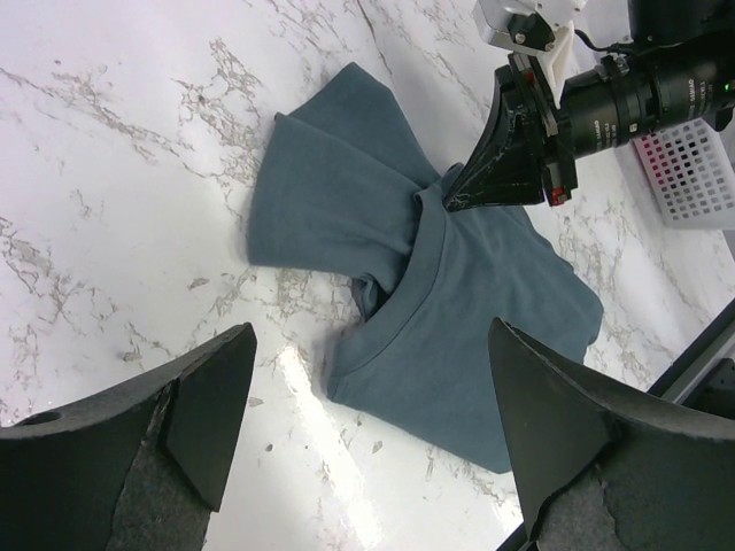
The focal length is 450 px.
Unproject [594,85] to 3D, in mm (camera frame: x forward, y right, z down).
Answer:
(298, 147, -128)

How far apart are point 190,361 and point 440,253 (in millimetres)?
284

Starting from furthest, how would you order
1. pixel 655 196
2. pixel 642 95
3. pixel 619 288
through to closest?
1. pixel 655 196
2. pixel 619 288
3. pixel 642 95

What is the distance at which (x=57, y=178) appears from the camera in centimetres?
28.0

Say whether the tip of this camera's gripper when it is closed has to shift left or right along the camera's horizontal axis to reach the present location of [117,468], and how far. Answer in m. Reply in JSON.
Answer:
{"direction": "left", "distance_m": 0.039}

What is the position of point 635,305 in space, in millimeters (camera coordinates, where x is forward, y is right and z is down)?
(554, 324, 36)

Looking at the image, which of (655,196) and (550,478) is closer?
(550,478)

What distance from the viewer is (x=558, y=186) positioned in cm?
33.1

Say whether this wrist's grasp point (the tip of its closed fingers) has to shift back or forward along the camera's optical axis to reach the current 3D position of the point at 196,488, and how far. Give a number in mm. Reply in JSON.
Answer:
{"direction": "back", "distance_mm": 48}

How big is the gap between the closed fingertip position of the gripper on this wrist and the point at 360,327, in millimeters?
215

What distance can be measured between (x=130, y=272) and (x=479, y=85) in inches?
15.54

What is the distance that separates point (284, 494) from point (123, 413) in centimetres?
26.8

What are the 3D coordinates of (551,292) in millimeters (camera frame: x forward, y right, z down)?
(421, 167, 14)

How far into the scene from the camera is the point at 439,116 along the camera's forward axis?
0.45 m

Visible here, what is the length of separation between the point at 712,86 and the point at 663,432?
0.32 metres

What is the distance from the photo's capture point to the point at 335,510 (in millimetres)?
327

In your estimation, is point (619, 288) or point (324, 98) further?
point (619, 288)

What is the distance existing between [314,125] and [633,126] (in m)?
0.23

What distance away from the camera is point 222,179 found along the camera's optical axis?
331 mm

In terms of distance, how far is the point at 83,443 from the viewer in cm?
6.3

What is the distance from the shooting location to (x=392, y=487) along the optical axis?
1.154 ft

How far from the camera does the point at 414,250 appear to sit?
1.207 feet

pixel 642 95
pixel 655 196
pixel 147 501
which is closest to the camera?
pixel 147 501

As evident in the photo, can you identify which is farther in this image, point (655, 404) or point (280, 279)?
point (280, 279)

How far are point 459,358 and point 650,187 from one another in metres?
0.45

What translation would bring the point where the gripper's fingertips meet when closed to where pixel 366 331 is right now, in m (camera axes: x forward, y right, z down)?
(0.190, -0.004, 0.022)

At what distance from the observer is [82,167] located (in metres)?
0.29
